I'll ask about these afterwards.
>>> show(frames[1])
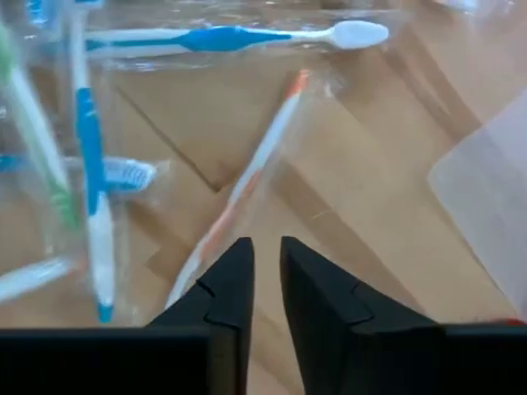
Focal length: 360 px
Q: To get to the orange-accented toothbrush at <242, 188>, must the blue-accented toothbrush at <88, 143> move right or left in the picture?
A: right
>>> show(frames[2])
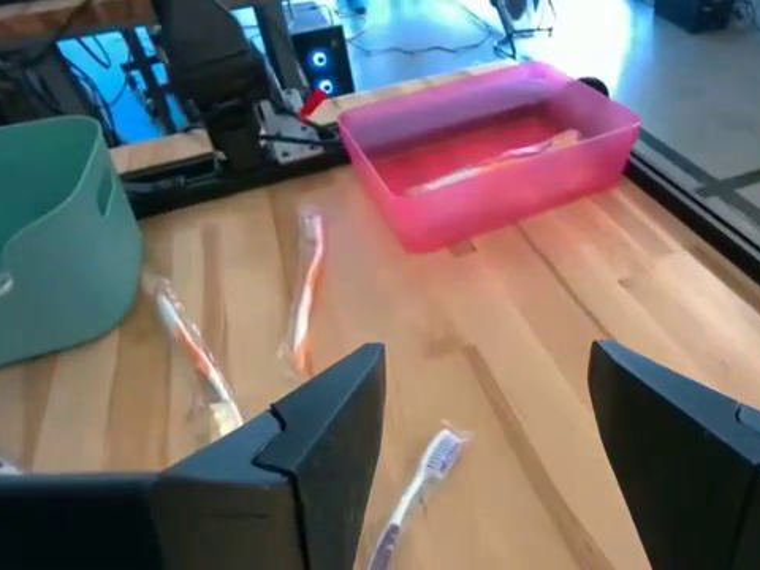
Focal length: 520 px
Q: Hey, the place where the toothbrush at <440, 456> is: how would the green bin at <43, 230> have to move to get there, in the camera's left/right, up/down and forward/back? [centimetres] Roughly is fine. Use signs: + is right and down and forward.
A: (+26, +14, -2)
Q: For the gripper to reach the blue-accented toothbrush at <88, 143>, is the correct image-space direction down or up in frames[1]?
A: up
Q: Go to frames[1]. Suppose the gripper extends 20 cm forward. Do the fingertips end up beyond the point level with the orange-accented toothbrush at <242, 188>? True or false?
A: true
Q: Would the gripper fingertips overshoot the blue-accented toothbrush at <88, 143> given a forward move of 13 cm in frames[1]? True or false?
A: true
